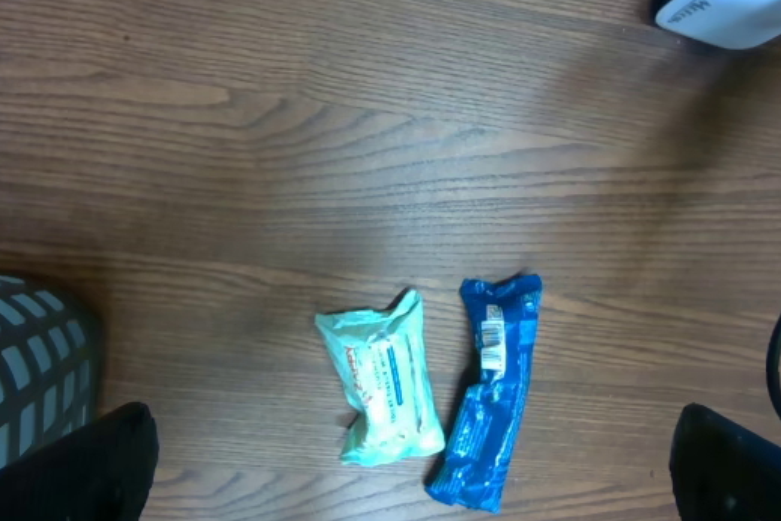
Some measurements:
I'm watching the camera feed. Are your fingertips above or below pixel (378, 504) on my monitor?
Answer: Above.
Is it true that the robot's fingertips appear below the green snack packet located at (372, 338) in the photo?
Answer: Yes.
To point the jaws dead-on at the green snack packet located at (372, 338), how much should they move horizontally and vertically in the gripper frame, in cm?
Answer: Left: 2.5 cm, down: 13.2 cm.
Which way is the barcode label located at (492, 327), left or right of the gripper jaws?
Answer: Right.
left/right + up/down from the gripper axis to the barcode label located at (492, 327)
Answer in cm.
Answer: Right: 6.3 cm, down: 13.2 cm.
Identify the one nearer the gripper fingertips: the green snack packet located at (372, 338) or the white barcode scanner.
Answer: The green snack packet.
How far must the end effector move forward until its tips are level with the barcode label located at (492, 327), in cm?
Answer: Approximately 23.1 cm.
